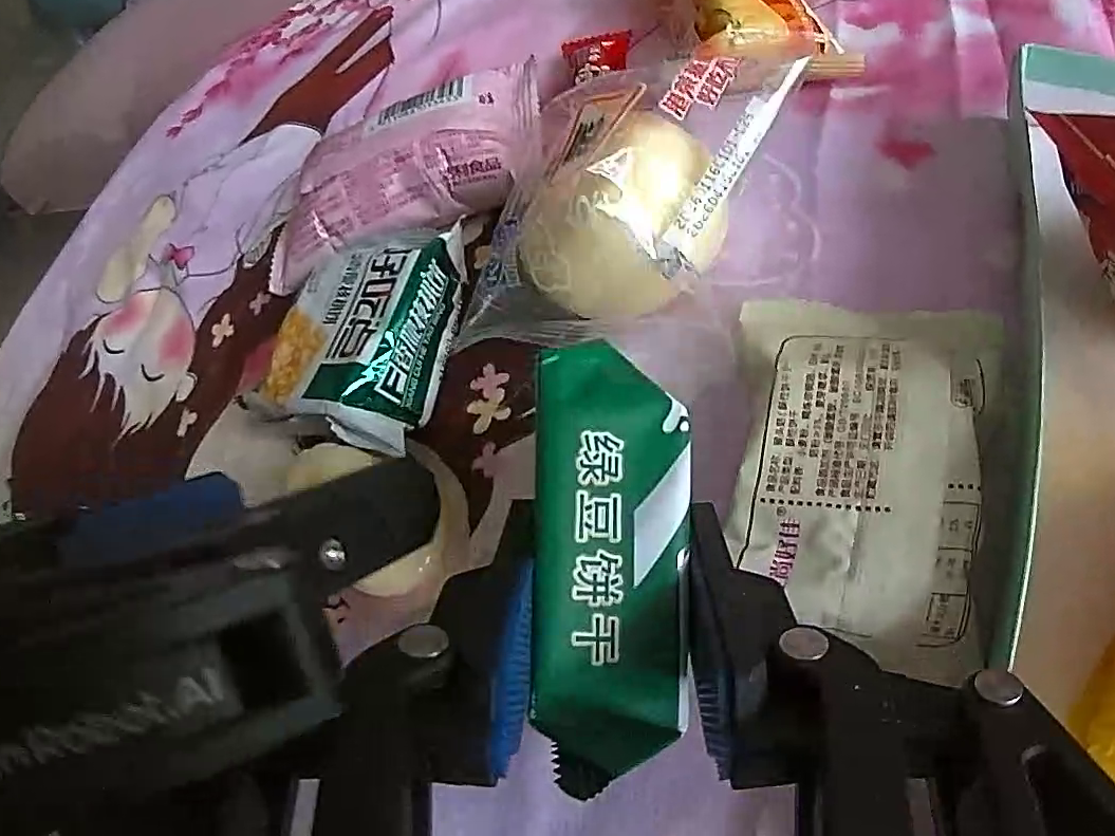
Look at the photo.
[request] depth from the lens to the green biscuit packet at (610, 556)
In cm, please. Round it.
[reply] 10
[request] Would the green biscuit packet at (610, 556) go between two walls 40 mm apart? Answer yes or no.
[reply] yes
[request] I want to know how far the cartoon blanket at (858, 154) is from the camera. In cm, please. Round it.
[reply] 18
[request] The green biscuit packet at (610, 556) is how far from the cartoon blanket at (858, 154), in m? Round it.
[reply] 0.14
